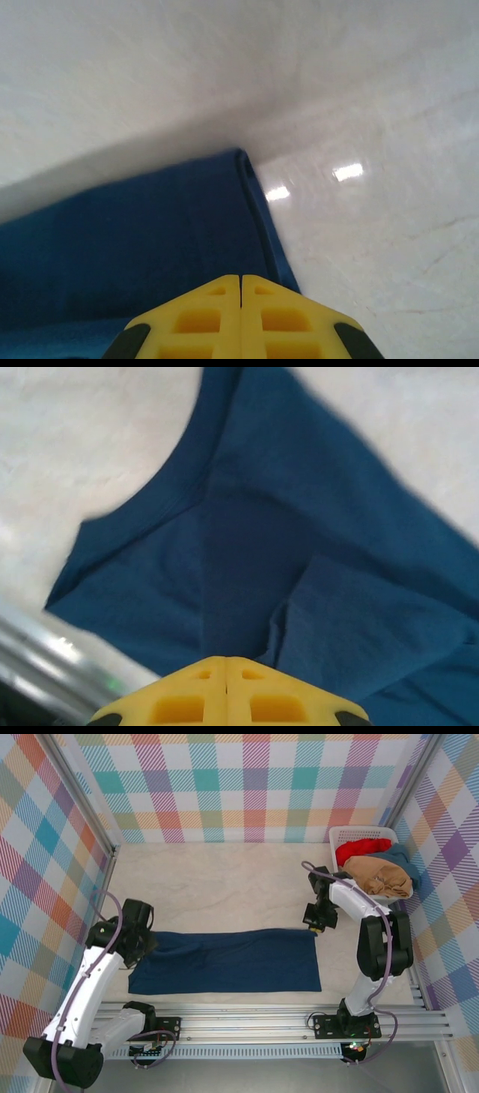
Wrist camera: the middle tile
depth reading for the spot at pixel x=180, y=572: 24.3 centimetres.
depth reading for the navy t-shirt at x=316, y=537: 25.0 centimetres.
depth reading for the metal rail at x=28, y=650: 25.9 centimetres.
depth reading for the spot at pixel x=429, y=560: 26.0 centimetres.
